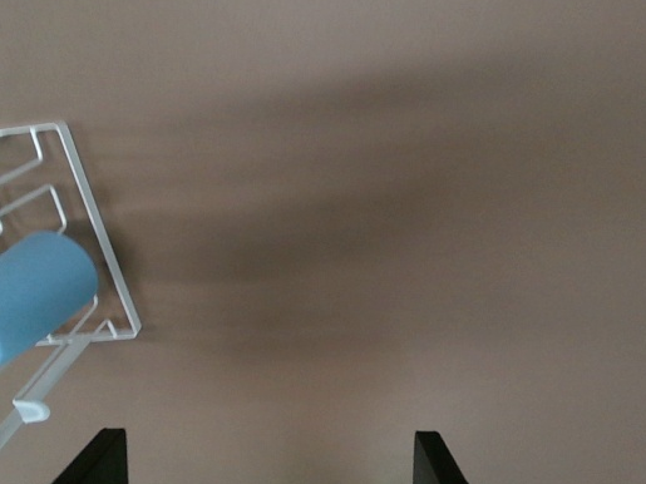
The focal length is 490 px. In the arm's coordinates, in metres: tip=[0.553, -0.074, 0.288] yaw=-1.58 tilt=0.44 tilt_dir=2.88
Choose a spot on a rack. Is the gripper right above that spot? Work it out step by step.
Rack: pixel (11, 183)
Where the gripper would land: (328, 160)
Error right in the picture ~ -0.301 m
Error up in the picture ~ -0.026 m
Picture right, in the arm's axes = (cos(yaw), sin(yaw)) = (cos(-1.58), sin(-1.58)) = (-0.009, -1.000)
Picture up, in the arm's axes = (-sin(yaw), cos(yaw)) = (1.000, -0.009)
Move = error right * picture right + error up * picture up = -0.301 * (-0.009, -1.000) + (-0.026) * (1.000, -0.009) = (-0.023, 0.301) m
Target = tip + move = (0.553, -0.074) + (-0.023, 0.301) = (0.530, 0.227) m
Distance to move = sqrt((-0.023)**2 + 0.301**2) = 0.302 m
Lined up (within 0.02 m)? 0.302 >= 0.02, so no
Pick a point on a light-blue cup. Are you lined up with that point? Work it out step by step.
Light-blue cup: pixel (39, 284)
Where the gripper would land: (328, 160)
Error right in the picture ~ -0.222 m
Error up in the picture ~ -0.069 m
Picture right, in the arm's axes = (cos(yaw), sin(yaw)) = (cos(-1.58), sin(-1.58)) = (-0.009, -1.000)
Picture up, in the arm's axes = (-sin(yaw), cos(yaw)) = (1.000, -0.009)
Move = error right * picture right + error up * picture up = -0.222 * (-0.009, -1.000) + (-0.069) * (1.000, -0.009) = (-0.067, 0.223) m
Target = tip + move = (0.553, -0.074) + (-0.067, 0.223) = (0.486, 0.149) m
Distance to move = sqrt((-0.067)**2 + 0.223**2) = 0.233 m
Lined up (within 0.02 m)? 0.233 >= 0.02, so no
